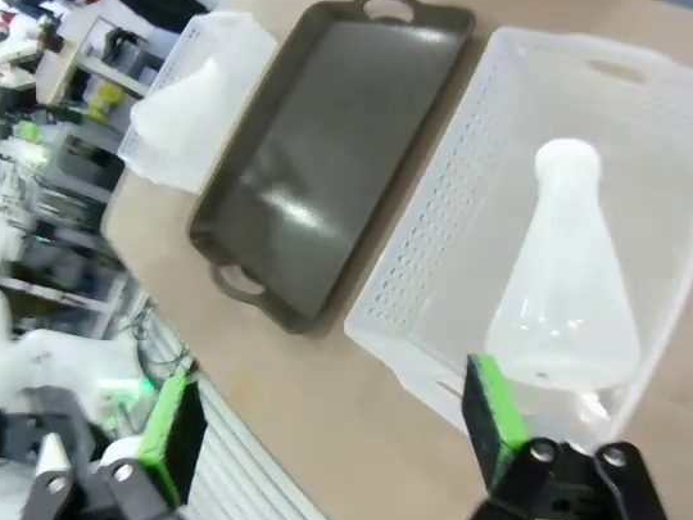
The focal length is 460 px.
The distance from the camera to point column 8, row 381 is 0.646m.
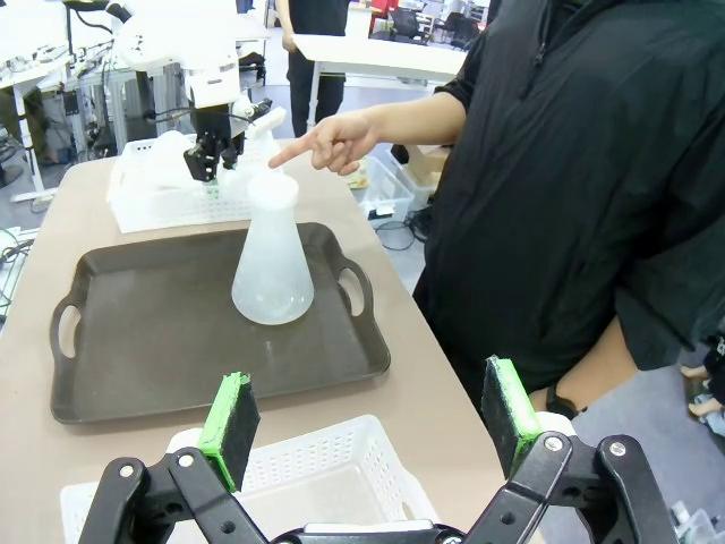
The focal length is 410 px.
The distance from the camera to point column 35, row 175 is 1.845m.
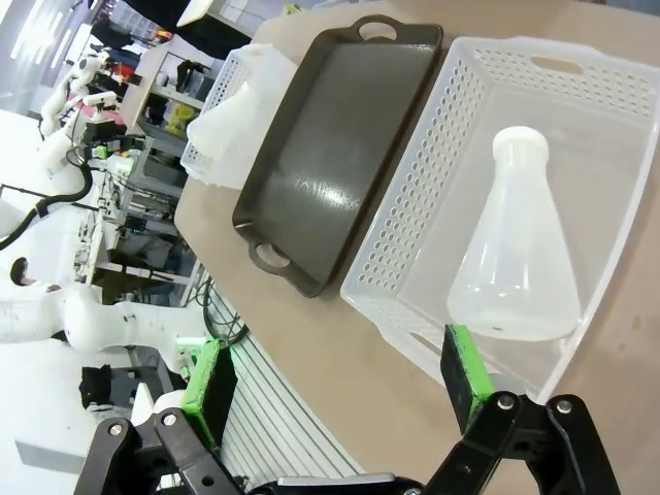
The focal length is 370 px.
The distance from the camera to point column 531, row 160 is 0.274m.
